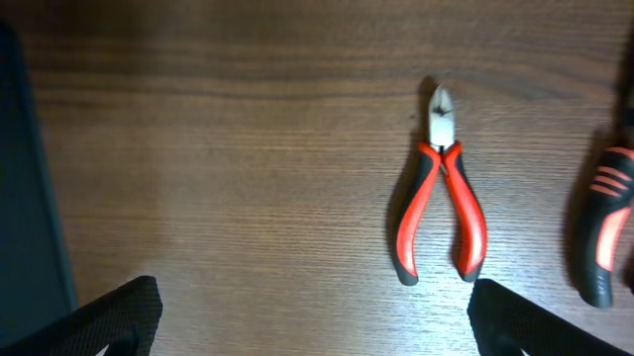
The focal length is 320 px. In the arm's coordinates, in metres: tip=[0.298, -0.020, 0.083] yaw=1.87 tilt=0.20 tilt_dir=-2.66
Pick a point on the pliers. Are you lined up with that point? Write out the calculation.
Pliers: at (441, 152)
Going straight down, the gripper lands at: (320, 198)
Gap right in the picture: about 0.063 m
Gap up in the picture: about 0.030 m
Picture right, in the arm's axes = (cos(yaw), sin(yaw)) = (cos(1.87), sin(1.87)) = (-0.295, 0.956)
Picture up, in the arm's axes = (-sin(yaw), cos(yaw)) = (-0.956, -0.295)
Move = gap right * picture right + gap up * picture up = 0.063 * (-0.295, 0.956) + 0.030 * (-0.956, -0.295) = (-0.047, 0.051) m
Goal = tip + move = (0.298, -0.020) + (-0.047, 0.051) = (0.251, 0.031) m
Length of the move = sqrt((-0.047)^2 + 0.051^2) = 0.069 m
Lined up (within 0.02 m)? 0.069 >= 0.02, so no
